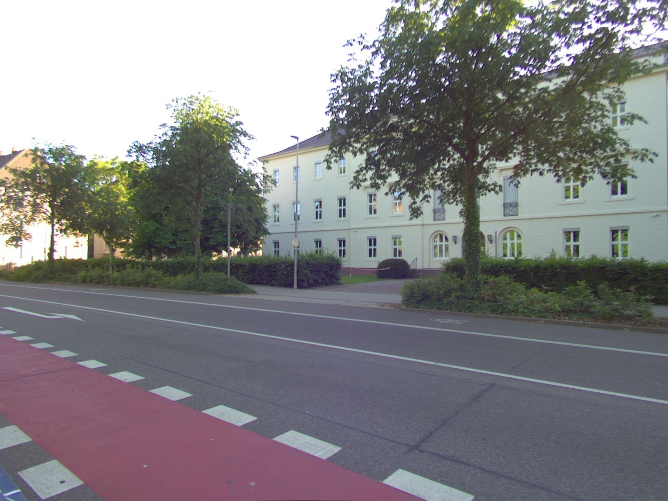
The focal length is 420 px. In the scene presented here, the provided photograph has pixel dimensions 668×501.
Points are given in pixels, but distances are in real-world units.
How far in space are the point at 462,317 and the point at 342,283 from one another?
1697 cm

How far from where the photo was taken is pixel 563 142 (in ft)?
41.7

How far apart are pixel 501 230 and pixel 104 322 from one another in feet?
95.7

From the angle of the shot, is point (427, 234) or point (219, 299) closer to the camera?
point (219, 299)

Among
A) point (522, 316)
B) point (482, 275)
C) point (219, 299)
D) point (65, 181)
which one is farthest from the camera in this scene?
point (65, 181)

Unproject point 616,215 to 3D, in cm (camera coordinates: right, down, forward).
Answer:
(1811, -219, 2795)

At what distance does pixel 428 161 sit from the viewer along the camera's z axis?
12.7 m

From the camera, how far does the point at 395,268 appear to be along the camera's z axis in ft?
105

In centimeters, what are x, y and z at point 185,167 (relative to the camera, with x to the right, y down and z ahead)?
(-805, -440, 2216)

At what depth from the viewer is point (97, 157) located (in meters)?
46.4

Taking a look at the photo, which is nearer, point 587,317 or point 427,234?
point 587,317

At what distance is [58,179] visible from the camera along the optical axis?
2951 centimetres

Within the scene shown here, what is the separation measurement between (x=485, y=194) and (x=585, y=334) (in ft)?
26.3

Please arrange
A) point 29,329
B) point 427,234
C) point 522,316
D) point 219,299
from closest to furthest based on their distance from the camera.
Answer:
point 29,329, point 522,316, point 219,299, point 427,234

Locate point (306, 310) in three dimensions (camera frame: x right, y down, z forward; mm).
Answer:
(-896, 1862, 13248)

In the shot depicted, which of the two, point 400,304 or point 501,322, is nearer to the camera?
point 501,322

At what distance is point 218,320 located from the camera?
1046cm

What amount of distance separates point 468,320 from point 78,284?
87.6ft

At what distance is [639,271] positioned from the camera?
49.8 ft

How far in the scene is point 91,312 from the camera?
37.3 ft

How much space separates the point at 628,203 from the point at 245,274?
80.9 ft

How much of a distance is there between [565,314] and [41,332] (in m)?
12.5

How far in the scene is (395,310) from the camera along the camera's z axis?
13.6 metres
